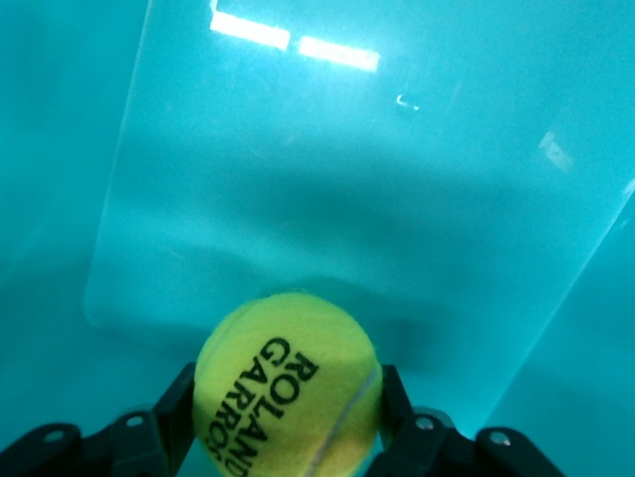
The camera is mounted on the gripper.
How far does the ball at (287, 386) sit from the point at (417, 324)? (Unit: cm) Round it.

About 9cm.

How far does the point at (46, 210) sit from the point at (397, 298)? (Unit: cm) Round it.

About 15cm.

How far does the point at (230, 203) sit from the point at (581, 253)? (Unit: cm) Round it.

About 16cm.

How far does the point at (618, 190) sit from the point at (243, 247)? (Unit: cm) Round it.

About 17cm.

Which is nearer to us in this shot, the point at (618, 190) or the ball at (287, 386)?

The ball at (287, 386) is closer.

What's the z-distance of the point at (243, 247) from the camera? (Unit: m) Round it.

It's 0.18m away.

